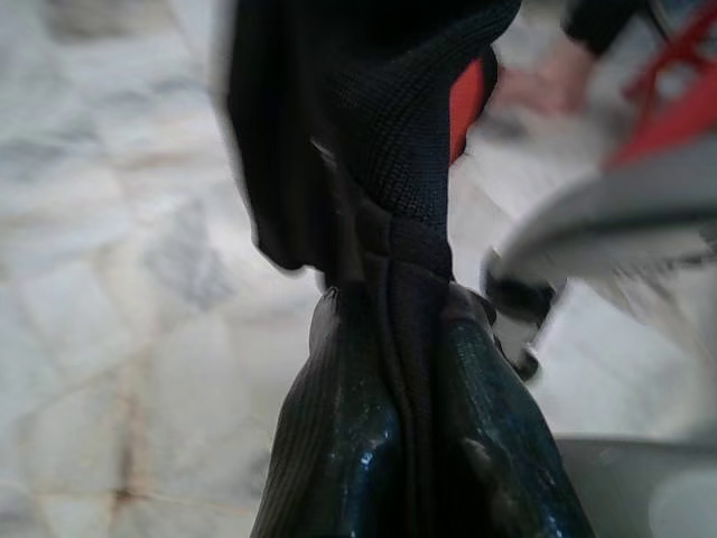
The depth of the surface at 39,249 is 93.5 cm.
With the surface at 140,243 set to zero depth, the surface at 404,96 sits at -86.7 cm.
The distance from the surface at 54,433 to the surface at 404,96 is 100.5 cm.
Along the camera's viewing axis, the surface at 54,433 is 82.8 cm out.
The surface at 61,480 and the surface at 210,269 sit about 45.5 cm from each other.
